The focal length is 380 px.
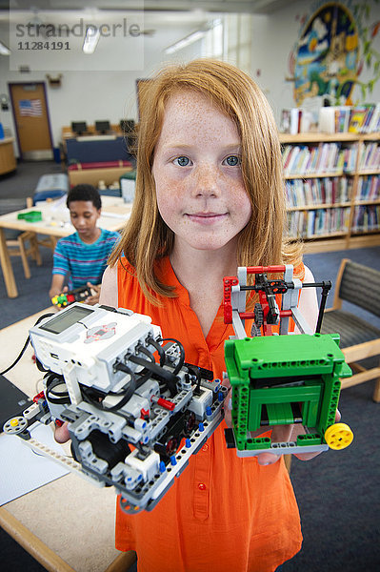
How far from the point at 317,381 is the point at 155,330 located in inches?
12.6

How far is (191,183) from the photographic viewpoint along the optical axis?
0.78m

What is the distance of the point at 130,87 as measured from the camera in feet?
43.2

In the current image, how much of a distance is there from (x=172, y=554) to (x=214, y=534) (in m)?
0.13

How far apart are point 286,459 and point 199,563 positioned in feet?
3.08

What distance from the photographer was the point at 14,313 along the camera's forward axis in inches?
156

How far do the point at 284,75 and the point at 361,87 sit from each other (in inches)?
96.7

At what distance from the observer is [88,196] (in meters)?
2.81

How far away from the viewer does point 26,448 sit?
1398 mm

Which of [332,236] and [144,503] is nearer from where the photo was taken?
[144,503]

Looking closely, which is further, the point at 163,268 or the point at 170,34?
the point at 170,34

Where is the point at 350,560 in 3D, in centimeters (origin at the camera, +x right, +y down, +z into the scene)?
(76, 130, 179)

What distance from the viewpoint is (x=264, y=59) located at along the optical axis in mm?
8648

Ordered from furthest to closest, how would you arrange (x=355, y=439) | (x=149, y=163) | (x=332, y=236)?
(x=332, y=236), (x=355, y=439), (x=149, y=163)

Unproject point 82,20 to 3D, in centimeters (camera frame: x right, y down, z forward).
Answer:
(-280, -690, 982)

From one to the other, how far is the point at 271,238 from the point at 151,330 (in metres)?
0.42

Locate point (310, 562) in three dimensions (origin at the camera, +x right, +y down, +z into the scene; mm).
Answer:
(562, 1297, 1771)

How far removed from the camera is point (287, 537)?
42.8 inches

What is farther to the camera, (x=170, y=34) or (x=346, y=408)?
(x=170, y=34)

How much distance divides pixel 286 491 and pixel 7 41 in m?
15.0

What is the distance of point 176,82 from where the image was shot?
0.84 meters

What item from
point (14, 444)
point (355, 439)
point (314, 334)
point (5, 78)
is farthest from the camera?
point (5, 78)

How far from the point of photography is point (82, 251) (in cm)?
283
